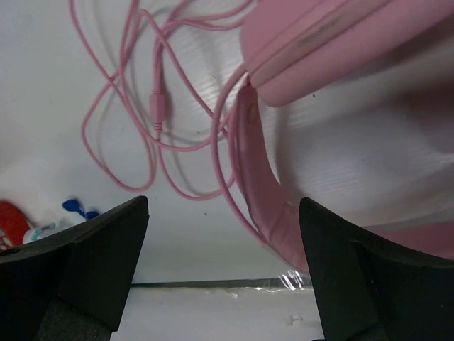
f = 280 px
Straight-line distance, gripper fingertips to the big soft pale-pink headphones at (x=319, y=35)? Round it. ~4 inches
